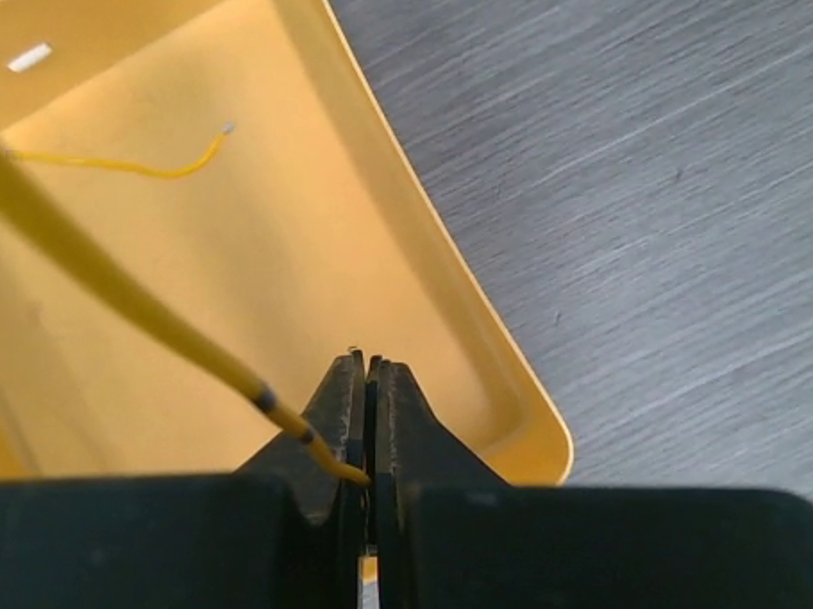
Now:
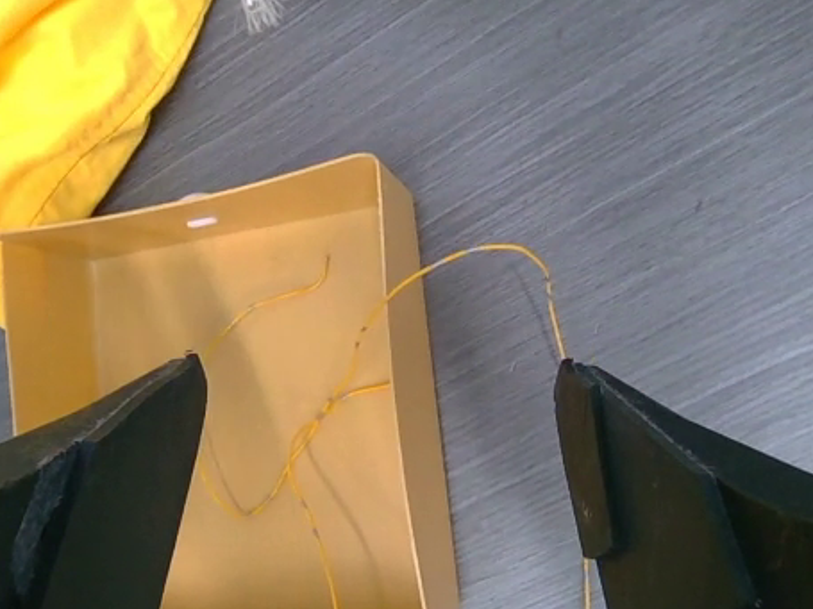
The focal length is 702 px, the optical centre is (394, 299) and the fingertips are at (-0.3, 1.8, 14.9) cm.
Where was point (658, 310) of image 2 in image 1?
[627, 297]
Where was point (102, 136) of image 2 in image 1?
out of view
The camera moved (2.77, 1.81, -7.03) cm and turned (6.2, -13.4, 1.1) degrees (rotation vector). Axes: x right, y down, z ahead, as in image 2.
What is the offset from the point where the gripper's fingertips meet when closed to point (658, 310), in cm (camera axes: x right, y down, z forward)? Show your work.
In image 1: (627, 297)
Lens distortion: small
Corrected for the turn = (627, 297) rotated by (-6.2, 13.4, -1.1) degrees = (831, 371)
Shift in x = 831 − 658 = 173 px
Pixels from centre = 831 − 394 = 437 px
Depth = (focal length × move right − pixels from centre × move ahead) ÷ shift = (702 × 2.77 − 437 × (-7.03)) ÷ 173 = (1944.54 − (-3072.11)) ÷ 173 = 5016.65 ÷ 173 = 29.0 cm
Right of the camera = (x − centre x) × depth ÷ focal length = (658 − 394) × 29.0 ÷ 702 = 10.9 cm
Down from the camera = (y − centre y) × depth ÷ focal length = (310 − 299) × 29.0 ÷ 702 = 0.5 cm
Offset = (right, down, depth) − fingertips = (10.9, 0.5, 29.0) − (-0.3, 1.8, 14.9) = (11.2, -1.3, 14.1) cm
If I closed now, would that point be between the fingertips? no
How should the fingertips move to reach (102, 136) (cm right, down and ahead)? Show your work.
In image 1: out of view, so can't triangulate
Depth ≈ 33.9 cm
Right of the camera = (x − centre x) × depth ÷ focal length = (102 − 394) × 33.9 ÷ 702 = -14.1 cm
Down from the camera = (y − centre y) × depth ÷ focal length = (136 − 299) × 33.9 ÷ 702 = -7.9 cm
Offset = (right, down, depth) − fingertips = (-14.1, -7.9, 33.9) − (-0.3, 1.8, 14.9) = (-13.8, -9.7, 19.0) cm
If I closed now, would that point be between the fingertips? no
